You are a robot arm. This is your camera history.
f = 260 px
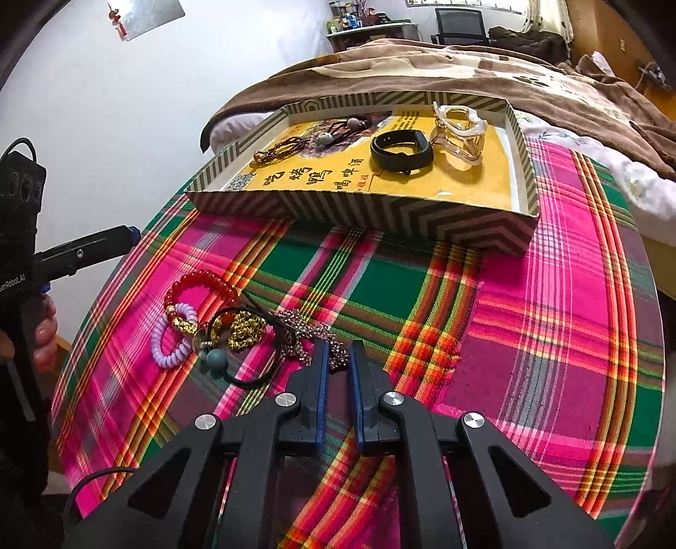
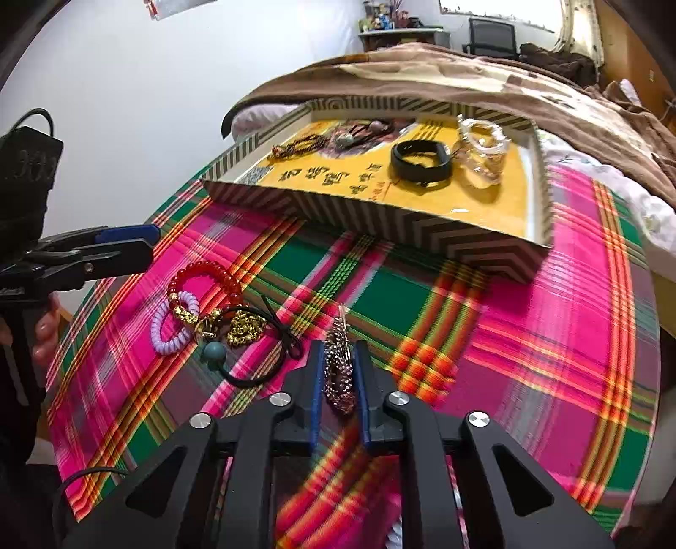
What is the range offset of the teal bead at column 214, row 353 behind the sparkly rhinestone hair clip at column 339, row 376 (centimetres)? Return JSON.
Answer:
{"estimate_cm": 2.7}
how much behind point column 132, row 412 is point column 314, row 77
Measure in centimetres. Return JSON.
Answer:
{"estimate_cm": 49.2}
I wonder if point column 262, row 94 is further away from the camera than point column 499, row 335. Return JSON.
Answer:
{"estimate": true}
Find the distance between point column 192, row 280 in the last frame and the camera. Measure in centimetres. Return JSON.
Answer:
{"estimate_cm": 20.0}
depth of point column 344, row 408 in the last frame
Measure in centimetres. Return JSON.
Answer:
{"estimate_cm": 11.4}
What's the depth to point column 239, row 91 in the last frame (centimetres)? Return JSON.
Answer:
{"estimate_cm": 114.3}
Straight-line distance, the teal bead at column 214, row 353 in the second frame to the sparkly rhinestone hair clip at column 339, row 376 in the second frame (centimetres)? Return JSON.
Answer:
{"estimate_cm": 7.9}
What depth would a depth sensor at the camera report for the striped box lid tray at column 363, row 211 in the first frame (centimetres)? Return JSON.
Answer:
{"estimate_cm": 16.1}
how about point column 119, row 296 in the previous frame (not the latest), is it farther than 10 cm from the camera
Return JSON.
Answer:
{"estimate": true}
